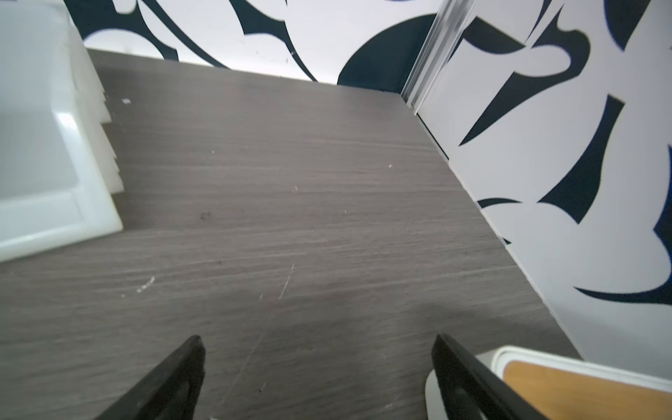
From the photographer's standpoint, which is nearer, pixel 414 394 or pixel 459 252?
pixel 414 394

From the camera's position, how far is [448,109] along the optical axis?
42.1cm

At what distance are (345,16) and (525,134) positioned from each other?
0.31 m

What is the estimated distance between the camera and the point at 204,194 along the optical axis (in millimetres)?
211

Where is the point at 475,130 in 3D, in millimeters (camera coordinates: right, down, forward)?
(242, -118, 369)

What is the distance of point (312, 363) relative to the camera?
152 millimetres

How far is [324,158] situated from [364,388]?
210 millimetres

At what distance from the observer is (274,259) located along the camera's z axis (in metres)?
0.19

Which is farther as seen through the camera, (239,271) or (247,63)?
(247,63)

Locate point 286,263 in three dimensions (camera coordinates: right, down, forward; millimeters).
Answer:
(-28, 39, 189)

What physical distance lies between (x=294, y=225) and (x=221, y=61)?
0.33 metres

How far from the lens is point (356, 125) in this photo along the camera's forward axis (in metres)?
0.34

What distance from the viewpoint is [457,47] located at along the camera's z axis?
1.305 feet

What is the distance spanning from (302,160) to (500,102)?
29.4 centimetres

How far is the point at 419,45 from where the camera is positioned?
428mm

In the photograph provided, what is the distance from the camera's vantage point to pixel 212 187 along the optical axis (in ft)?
0.71

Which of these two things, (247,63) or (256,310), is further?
(247,63)

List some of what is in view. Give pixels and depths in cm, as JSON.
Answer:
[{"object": "tissue box", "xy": [582, 385], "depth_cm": 11.8}]
